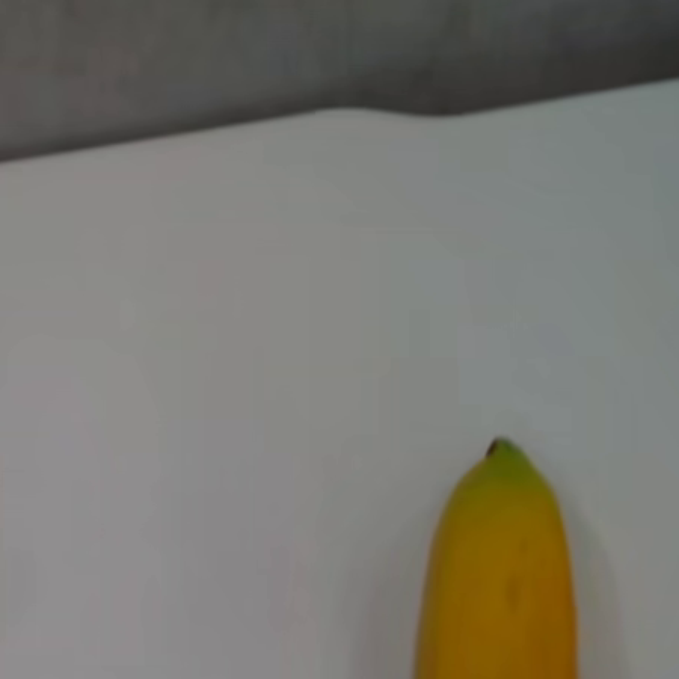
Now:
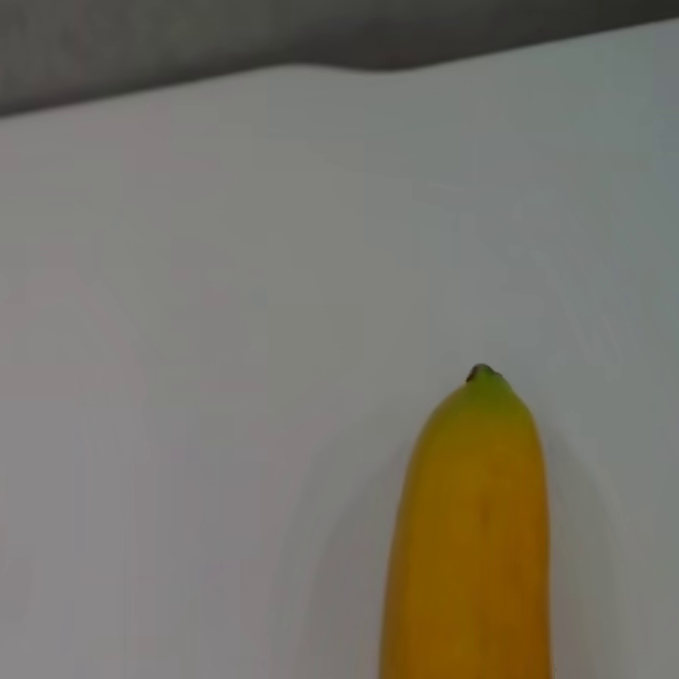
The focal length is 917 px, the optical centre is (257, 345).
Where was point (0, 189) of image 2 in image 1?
[71, 199]
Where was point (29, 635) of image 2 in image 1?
[101, 641]
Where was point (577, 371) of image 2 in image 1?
[654, 401]
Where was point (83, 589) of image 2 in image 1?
[155, 596]
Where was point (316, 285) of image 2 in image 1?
[386, 305]
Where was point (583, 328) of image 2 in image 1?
[660, 357]
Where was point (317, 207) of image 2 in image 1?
[387, 227]
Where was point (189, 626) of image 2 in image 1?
[261, 639]
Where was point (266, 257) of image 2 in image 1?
[335, 275]
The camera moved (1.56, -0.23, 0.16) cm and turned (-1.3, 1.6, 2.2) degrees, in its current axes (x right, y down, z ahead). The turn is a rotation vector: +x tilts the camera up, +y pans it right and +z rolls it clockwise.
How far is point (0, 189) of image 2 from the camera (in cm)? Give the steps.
Same point in image 1: (71, 199)
Lens distortion: small
With the camera's turn undone = (71, 199) rotated by (1.3, -1.6, -2.2) degrees = (37, 184)
Disparity in x = 37 − 0 = 37 px
Pixels from centre = 37 − 257 = -220 px
Depth = (focal length × move right − pixels from centre × move ahead) / disparity = (917 × 1.56 − (-220) × 0.16) / 37 = (1430.52 − (-35.2)) / 37 = 1465.72 / 37 = 39.6 cm
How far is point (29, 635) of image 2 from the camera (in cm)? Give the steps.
Same point in image 1: (101, 641)
Lens distortion: small
With the camera's turn undone = (101, 641) rotated by (1.3, -1.6, -2.2) degrees = (87, 626)
Disparity in x = 87 − 29 = 58 px
Pixels from centre = 87 − 257 = -170 px
Depth = (focal length × move right − pixels from centre × move ahead) / disparity = (917 × 1.56 − (-170) × 0.16) / 58 = (1430.52 − (-27.2)) / 58 = 1457.72 / 58 = 25.1 cm
